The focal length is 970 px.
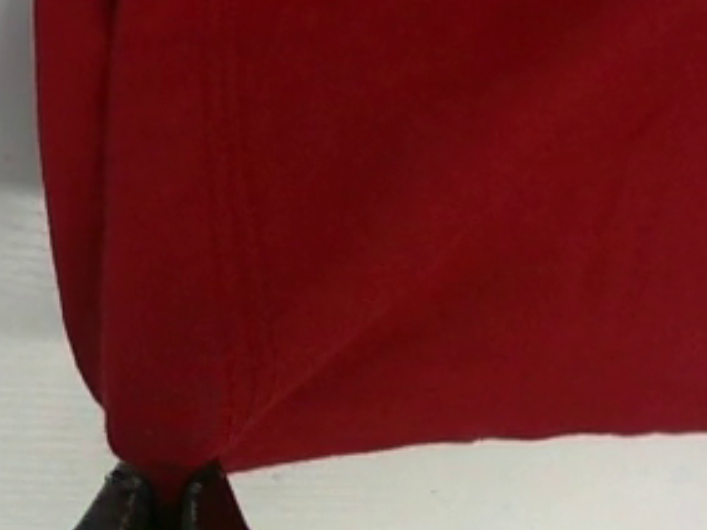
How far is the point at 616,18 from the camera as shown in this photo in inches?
9.56

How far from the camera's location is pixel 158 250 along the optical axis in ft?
0.67

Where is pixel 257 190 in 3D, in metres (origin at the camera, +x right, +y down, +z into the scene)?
(-0.021, -0.016, 0.213)

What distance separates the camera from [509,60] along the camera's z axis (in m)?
0.23

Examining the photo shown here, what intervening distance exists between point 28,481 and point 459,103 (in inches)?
5.38

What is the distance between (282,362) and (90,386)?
0.04m

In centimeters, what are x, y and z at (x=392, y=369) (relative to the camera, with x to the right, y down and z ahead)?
(0.9, 2.7, 25.4)

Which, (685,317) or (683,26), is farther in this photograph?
(685,317)

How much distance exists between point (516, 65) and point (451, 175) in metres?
0.03

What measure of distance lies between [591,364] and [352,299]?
0.09m

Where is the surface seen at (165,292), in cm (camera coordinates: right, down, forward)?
(-4.1, 0.6, 20.6)

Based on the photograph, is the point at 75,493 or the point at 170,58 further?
the point at 75,493

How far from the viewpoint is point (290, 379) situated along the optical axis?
0.23 metres

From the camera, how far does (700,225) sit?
27.7 cm

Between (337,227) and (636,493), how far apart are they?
158 mm

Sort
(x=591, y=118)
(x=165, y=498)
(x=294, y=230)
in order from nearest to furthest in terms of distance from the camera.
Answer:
1. (x=165, y=498)
2. (x=294, y=230)
3. (x=591, y=118)

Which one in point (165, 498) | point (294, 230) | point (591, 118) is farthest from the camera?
point (591, 118)

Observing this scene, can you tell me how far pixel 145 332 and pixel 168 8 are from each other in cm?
6.7

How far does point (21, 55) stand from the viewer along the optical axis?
19.3 centimetres

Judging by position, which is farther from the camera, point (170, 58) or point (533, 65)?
point (533, 65)

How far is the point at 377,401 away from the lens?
257 millimetres

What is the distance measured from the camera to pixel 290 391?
9.19 inches

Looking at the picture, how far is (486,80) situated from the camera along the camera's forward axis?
0.762ft
